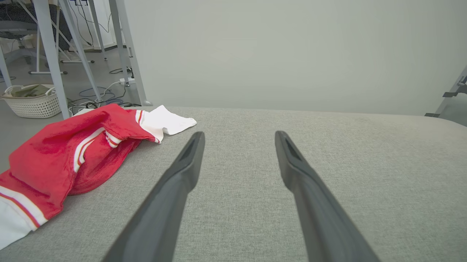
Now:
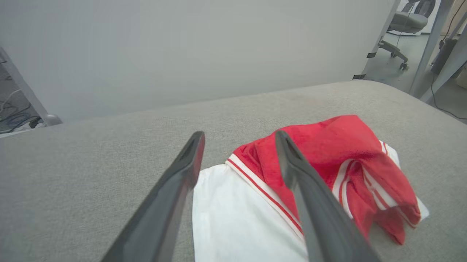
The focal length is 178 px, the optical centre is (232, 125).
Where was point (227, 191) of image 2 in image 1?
hidden
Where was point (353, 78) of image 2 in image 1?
[425, 115]
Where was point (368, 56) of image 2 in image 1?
[445, 96]
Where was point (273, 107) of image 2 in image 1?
[339, 123]
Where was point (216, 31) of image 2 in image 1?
[292, 54]
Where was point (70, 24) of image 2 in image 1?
[183, 37]
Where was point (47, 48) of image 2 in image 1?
[163, 51]
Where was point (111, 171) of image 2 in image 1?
[207, 140]
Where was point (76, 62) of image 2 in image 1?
[179, 64]
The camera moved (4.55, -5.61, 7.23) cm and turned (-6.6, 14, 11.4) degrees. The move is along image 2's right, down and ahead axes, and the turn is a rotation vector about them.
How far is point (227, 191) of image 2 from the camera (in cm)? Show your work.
In image 1: hidden, so can't triangulate
Depth by eye ≈ 22.2 cm
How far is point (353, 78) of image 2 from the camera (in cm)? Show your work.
In image 1: (425, 115)
Lens distortion: too large to triangulate
Depth by eye ≈ 75.2 cm
